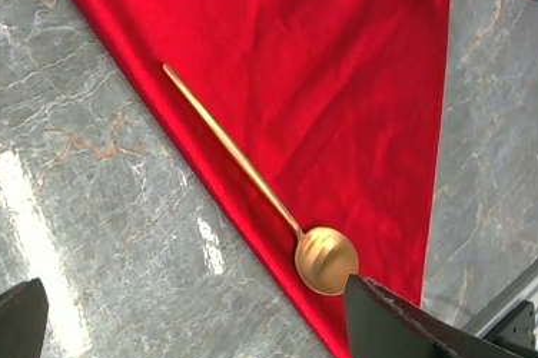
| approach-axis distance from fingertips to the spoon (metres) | 0.157 |
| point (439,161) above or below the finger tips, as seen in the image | above |
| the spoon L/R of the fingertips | right |
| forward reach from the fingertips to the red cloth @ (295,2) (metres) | 0.274 |
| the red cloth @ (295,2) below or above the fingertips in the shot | above |
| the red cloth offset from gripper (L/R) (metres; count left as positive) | -0.067 |
